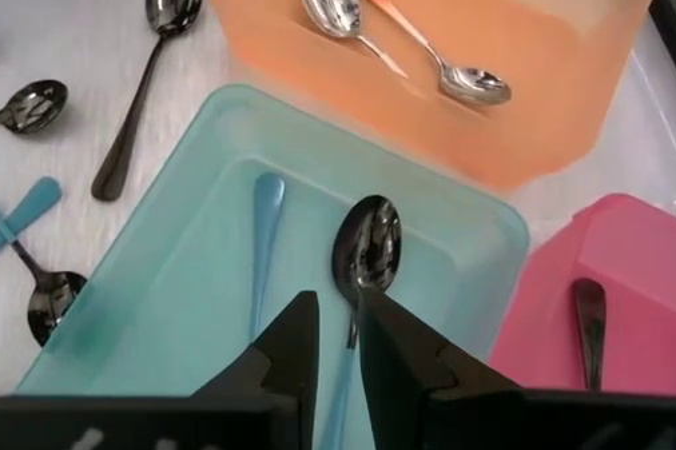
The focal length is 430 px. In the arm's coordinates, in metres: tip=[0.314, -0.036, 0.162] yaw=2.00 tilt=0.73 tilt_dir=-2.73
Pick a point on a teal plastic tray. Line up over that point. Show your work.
Teal plastic tray: pixel (179, 234)
Going straight down, the gripper lands at: (303, 364)
Gap right in the picture ~ -0.080 m
Gap up in the picture ~ 0.080 m
Picture right, in the arm's axes = (cos(yaw), sin(yaw)) = (cos(2.00), sin(2.00)) = (-0.416, 0.909)
Picture up, in the arm's axes = (-sin(yaw), cos(yaw)) = (-0.909, -0.416)
Move = gap right * picture right + gap up * picture up = -0.080 * (-0.416, 0.909) + 0.080 * (-0.909, -0.416) = (-0.039, -0.106) m
New position = tip + move = (0.314, -0.036) + (-0.039, -0.106) = (0.275, -0.142) m
Length of the move = sqrt((-0.039)**2 + (-0.106)**2) = 0.113 m
Lined up before moving (within 0.02 m)? 0.113 >= 0.02, so no
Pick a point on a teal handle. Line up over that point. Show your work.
Teal handle: pixel (366, 250)
Going straight down, the gripper lands at: (303, 364)
Gap right in the picture ~ 0.036 m
Gap up in the picture ~ 0.063 m
Picture right, in the arm's axes = (cos(yaw), sin(yaw)) = (cos(2.00), sin(2.00)) = (-0.416, 0.909)
Picture up, in the arm's axes = (-sin(yaw), cos(yaw)) = (-0.909, -0.416)
Move = gap right * picture right + gap up * picture up = 0.036 * (-0.416, 0.909) + 0.063 * (-0.909, -0.416) = (-0.072, 0.007) m
New position = tip + move = (0.314, -0.036) + (-0.072, 0.007) = (0.242, -0.029) m
Length of the move = sqrt((-0.072)**2 + 0.007**2) = 0.072 m
Lined up before moving (within 0.02 m)? 0.072 >= 0.02, so no
